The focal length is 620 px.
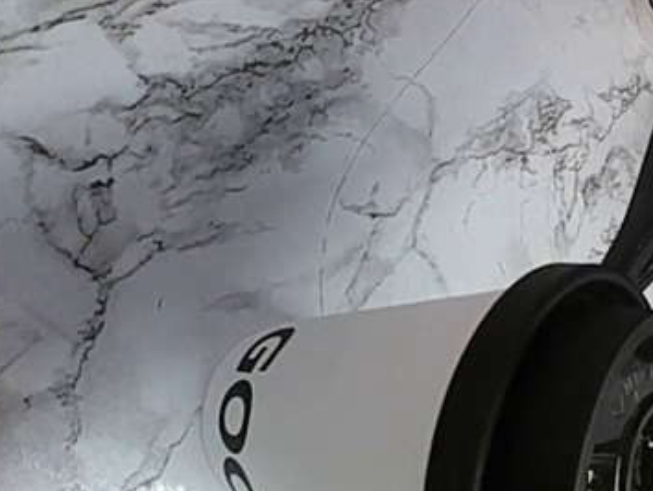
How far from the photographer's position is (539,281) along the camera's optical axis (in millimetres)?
102

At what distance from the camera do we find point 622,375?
0.304 ft

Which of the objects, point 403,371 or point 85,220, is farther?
point 85,220

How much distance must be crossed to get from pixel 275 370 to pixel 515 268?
0.165 metres

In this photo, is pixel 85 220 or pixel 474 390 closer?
pixel 474 390

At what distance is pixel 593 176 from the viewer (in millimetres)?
339

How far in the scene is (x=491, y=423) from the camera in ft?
0.286

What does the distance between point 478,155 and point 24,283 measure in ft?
0.643

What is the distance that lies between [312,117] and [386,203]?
4.5 centimetres

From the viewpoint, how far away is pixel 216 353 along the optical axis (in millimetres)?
184

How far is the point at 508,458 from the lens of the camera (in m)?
0.088

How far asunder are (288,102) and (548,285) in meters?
0.130

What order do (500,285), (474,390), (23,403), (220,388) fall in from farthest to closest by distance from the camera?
(500,285) > (220,388) > (23,403) > (474,390)

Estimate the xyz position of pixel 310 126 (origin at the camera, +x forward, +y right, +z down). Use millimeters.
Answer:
(212, -6, -41)

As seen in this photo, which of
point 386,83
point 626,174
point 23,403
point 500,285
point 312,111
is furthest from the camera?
point 626,174

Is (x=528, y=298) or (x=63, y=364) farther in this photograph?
(x=63, y=364)

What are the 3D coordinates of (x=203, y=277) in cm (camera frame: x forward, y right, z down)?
(18.3, -3.7, 0.9)

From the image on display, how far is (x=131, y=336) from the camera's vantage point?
0.168m

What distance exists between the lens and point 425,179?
0.808 feet

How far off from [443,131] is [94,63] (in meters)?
0.147

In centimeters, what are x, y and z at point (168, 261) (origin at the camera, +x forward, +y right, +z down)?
(17.7, -4.6, 0.4)

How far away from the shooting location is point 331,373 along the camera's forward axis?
0.130 metres

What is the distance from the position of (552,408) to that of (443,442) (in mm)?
17
